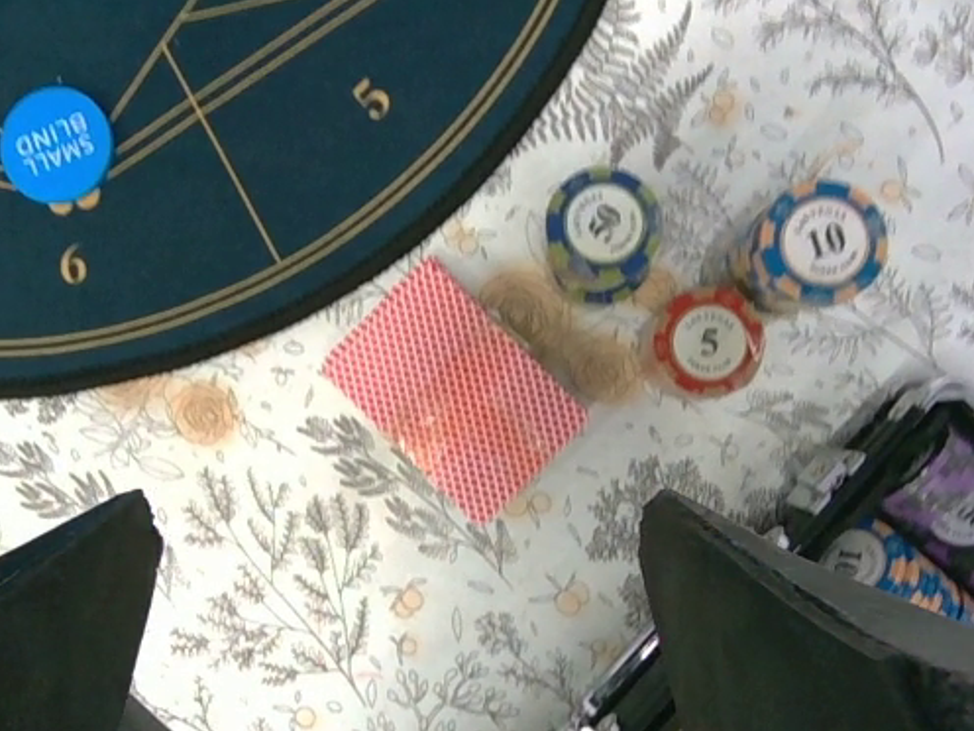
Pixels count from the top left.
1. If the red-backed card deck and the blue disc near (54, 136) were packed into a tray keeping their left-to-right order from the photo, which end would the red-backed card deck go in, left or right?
right
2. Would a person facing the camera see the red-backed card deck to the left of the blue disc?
yes
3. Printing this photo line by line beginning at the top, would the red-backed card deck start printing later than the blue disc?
yes
